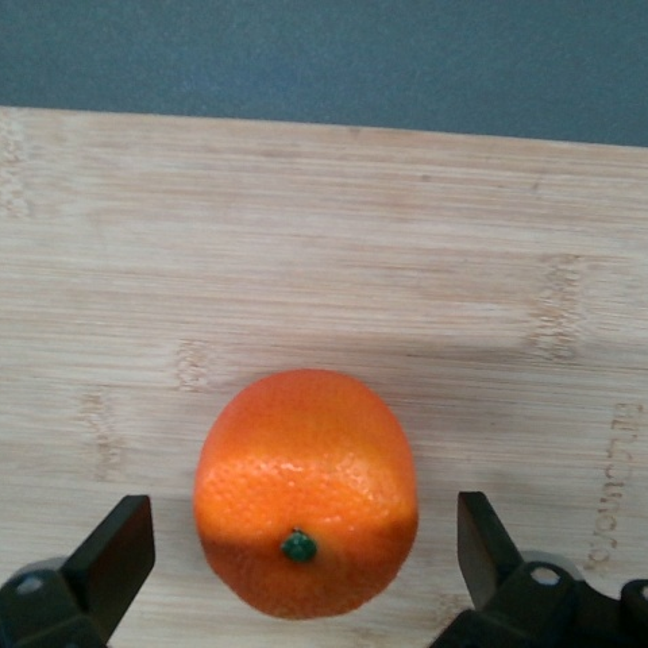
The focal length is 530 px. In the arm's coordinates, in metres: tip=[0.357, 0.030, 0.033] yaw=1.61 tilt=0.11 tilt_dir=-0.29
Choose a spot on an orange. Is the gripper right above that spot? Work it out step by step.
Orange: at (307, 494)
Spot straight below the gripper: (307, 527)
Error right in the picture ≈ 0.003 m
Error up in the picture ≈ 0.027 m
Picture right, in the arm's axes = (cos(yaw), sin(yaw)) = (cos(1.61), sin(1.61)) = (-0.039, 0.999)
Picture up, in the arm's axes = (-sin(yaw), cos(yaw)) = (-0.999, -0.039)
Move = error right * picture right + error up * picture up = 0.003 * (-0.039, 0.999) + 0.027 * (-0.999, -0.039) = (-0.027, 0.002) m
New position = tip + move = (0.357, 0.030) + (-0.027, 0.002) = (0.330, 0.032) m
Length of the move = sqrt((-0.027)^2 + 0.002^2) = 0.027 m
Lined up (within 0.02 m)? 0.027 >= 0.02, so no
